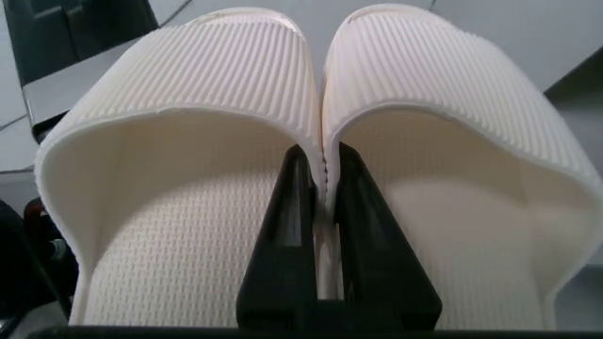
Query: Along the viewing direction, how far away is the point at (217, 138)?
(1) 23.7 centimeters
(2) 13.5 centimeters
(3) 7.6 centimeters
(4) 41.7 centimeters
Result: 2
